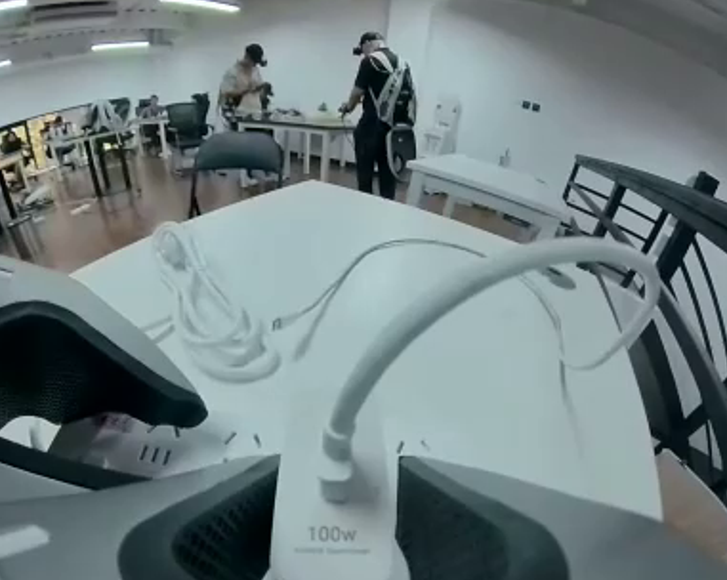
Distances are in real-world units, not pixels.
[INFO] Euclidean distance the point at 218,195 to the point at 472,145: 2.98 metres
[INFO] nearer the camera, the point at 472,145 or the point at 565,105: The point at 565,105
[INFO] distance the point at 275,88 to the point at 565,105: 3.80 metres
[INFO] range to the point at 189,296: 0.22 metres
